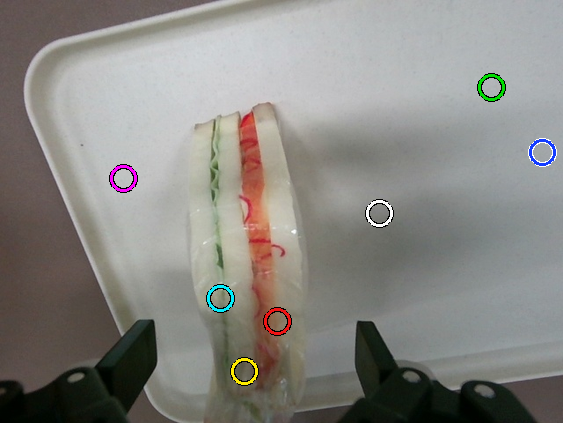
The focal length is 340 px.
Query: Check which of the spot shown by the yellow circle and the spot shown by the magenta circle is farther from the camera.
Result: spot shown by the magenta circle
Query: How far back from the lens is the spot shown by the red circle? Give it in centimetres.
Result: 13.5
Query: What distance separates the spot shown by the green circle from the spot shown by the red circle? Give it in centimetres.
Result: 17.0
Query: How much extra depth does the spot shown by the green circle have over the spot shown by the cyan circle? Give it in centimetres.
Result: 5.0
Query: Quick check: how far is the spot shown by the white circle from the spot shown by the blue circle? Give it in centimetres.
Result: 10.0
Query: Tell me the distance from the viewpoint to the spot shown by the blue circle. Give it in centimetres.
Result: 19.8
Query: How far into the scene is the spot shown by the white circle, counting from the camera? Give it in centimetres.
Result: 21.1
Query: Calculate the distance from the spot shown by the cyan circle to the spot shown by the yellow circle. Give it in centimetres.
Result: 3.0
